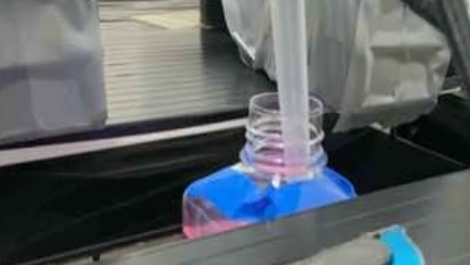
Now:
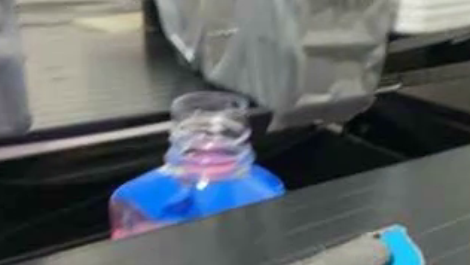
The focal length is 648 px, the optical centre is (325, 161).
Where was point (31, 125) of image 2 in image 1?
[106, 120]
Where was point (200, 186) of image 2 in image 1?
[275, 187]
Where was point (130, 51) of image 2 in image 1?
[191, 48]
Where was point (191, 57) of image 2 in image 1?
[253, 55]
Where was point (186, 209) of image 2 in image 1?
[262, 209]
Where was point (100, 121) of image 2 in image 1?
[170, 117]
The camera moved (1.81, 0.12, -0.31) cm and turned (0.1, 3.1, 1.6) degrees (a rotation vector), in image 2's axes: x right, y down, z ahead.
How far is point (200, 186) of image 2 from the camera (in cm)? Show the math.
In image 1: (275, 187)
Lens distortion: small
Without the rotation = (275, 187) rotated by (-0.1, -3.1, -1.6) degrees = (240, 190)
Disparity in x = 240 - 200 = 40 px
Pixels from centre = 240 - 325 = -85 px
Depth = (focal length × move right - pixels from centre × move ahead) / disparity = (648 × 1.81 - (-85) × (-0.31)) / 40 = (1172.88 - 26.35) / 40 = 1146.53 / 40 = 28.7 cm
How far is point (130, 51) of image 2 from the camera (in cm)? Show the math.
In image 1: (191, 48)
Lens distortion: small
Without the rotation = (191, 48) rotated by (-0.1, -3.1, -1.6) degrees = (151, 52)
Disparity in x = 151 - 130 = 21 px
Pixels from centre = 151 - 325 = -174 px
Depth = (focal length × move right - pixels from centre × move ahead) / disparity = (648 × 1.81 - (-174) × (-0.31)) / 21 = (1172.88 - 53.94) / 21 = 1118.94 / 21 = 53.3 cm
